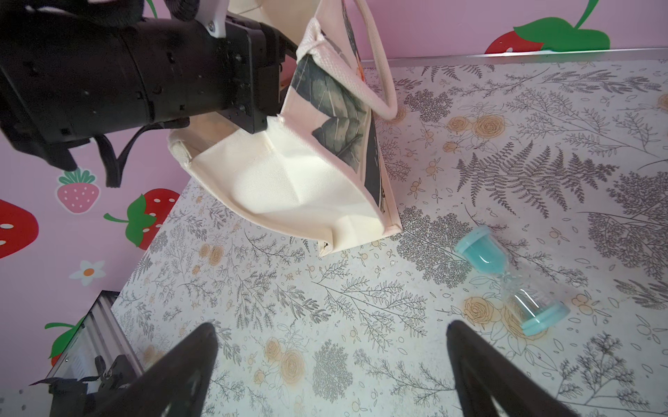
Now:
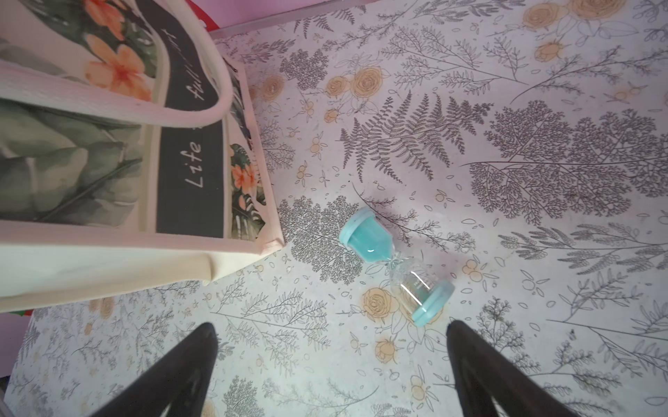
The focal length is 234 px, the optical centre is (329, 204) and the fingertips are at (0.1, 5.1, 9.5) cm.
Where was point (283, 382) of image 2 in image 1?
[374, 356]
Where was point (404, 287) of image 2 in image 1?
[518, 299]
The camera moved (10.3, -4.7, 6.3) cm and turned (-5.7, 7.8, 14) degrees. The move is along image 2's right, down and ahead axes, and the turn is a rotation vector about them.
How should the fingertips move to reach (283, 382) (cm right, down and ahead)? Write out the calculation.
Match in image 1: (374, 356)
Lens distortion: small
Corrected for the turn = (374, 356) rotated by (5.7, -7.8, -14) degrees = (370, 312)
Parallax in x = 370 - 283 = 87 px
Pixels from centre = 370 - 329 = 41 px
Depth = (focal length * move right - pixels from centre * move ahead) / parallax = (234 * 10.3 - 41 * 6.3) / 87 = (2410.2 - 258.3) / 87 = 2151.9 / 87 = 24.7 cm
Right of the camera ≈ -4.9 cm
Down from the camera ≈ 17.6 cm
From the fingertips = (right, down, depth) - fingertips = (-4.9, 17.6, 24.7) - (0.1, 5.1, 9.5) = (-5.0, 12.5, 15.2) cm
Between the fingers? no
